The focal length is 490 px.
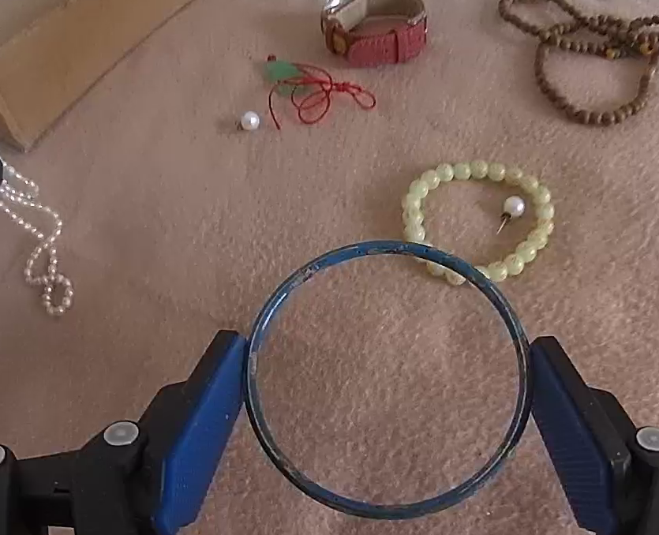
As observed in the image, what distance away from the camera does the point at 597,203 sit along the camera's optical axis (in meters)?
0.176

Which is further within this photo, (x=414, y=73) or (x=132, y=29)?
(x=132, y=29)

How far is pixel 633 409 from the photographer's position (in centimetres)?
13.2

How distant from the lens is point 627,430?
0.230ft

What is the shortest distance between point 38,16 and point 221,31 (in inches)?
8.47

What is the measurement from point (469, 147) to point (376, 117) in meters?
0.046

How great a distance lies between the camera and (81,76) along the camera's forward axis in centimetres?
25.4

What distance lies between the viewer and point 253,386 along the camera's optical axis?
11.5 centimetres

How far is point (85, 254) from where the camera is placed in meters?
0.199

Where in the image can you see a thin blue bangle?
(378, 249)

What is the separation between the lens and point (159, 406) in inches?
3.40

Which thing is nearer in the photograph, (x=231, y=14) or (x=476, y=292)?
(x=476, y=292)

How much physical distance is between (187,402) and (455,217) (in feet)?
0.425

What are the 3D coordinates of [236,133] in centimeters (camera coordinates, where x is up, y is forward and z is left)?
(6.3, 22.3, 4.5)

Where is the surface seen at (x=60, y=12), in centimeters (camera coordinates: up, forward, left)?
(13.4, 21.2, 15.5)

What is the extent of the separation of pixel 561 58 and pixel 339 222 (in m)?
0.156

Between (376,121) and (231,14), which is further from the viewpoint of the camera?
(231,14)

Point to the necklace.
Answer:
(43, 248)

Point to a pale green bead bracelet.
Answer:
(481, 228)

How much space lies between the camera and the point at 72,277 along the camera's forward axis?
19.4cm
